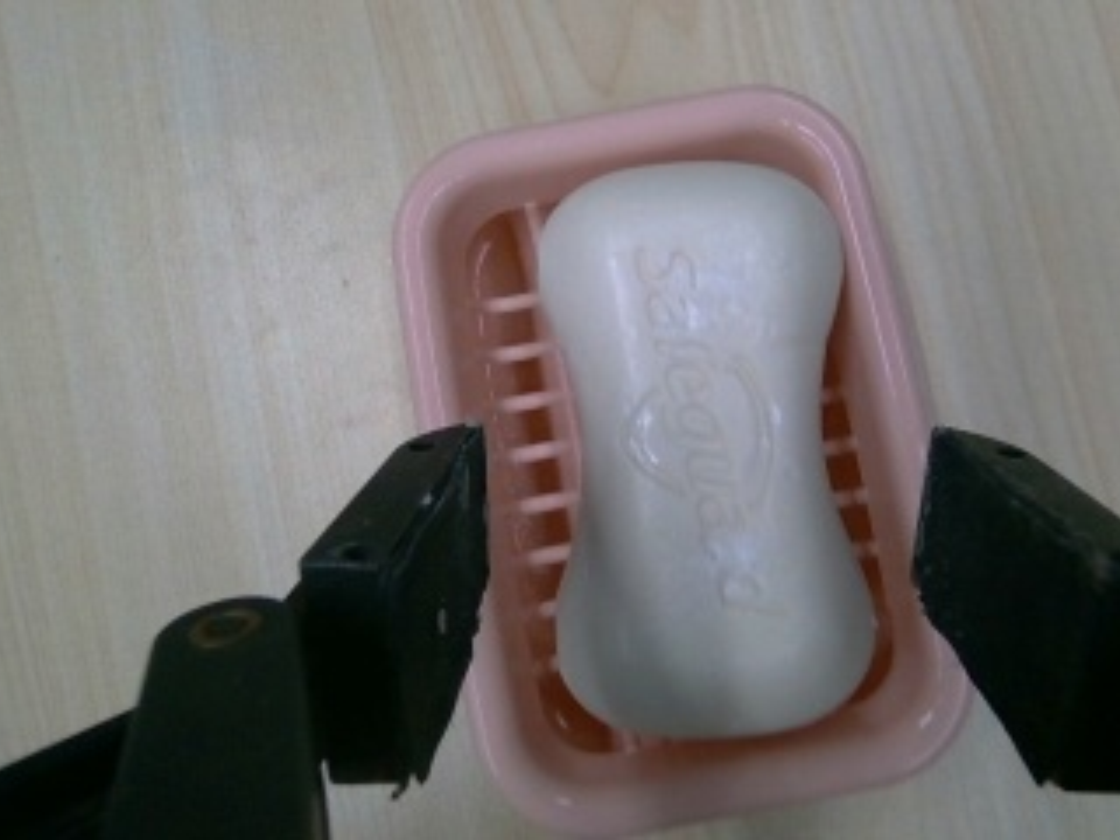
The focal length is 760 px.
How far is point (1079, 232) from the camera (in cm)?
16.5
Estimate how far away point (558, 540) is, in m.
0.138
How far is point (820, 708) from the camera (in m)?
0.119
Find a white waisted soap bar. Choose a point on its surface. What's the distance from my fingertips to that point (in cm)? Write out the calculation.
Where the fingertips would meet: pixel (688, 463), depth ≈ 11.2 cm
White waisted soap bar: pixel (715, 603), depth ≈ 11.2 cm
Forward = object depth − fingertip depth = 11.2 − 11.2 = 0.0 cm
Right of the fingertips ≈ 0.4 cm
Down from the fingertips ≈ 2.1 cm
Distance = √(forward² + right² + down²) = √(0.0² + 0.4² + 2.1²) = 2.1 cm
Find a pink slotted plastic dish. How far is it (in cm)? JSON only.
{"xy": [596, 778], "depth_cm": 12.7}
